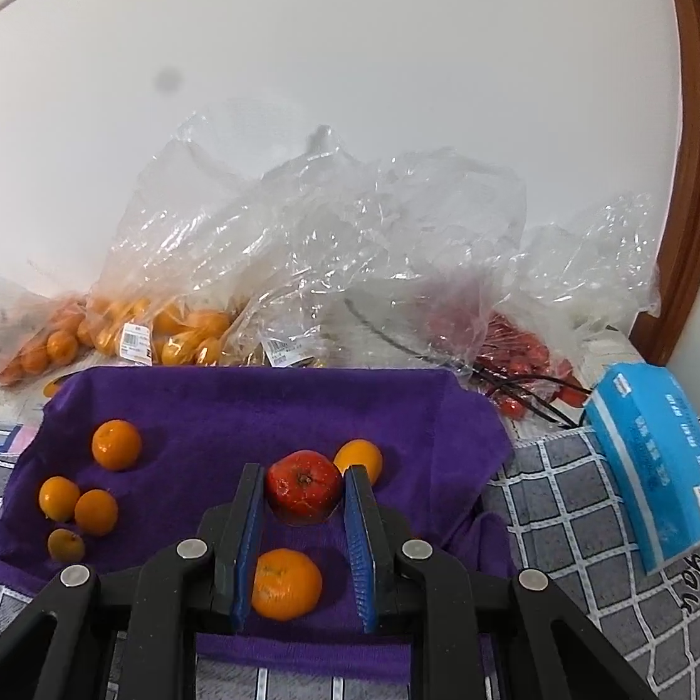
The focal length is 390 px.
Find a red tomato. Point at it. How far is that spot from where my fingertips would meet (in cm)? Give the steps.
Where the fingertips would meet: pixel (307, 485), depth ≈ 12.9 cm
Red tomato: pixel (303, 485), depth ≈ 11.0 cm
Ahead = object depth − fingertip depth = 11.0 − 12.9 = -1.9 cm
Right of the fingertips ≈ -0.1 cm
Down from the fingertips ≈ -0.5 cm
Distance = √(ahead² + right² + down²) = √((-1.9)² + (-0.1)² + (-0.5)²) = 2.0 cm
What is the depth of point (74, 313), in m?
0.41
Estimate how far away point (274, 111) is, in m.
0.30
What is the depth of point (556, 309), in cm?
31.8
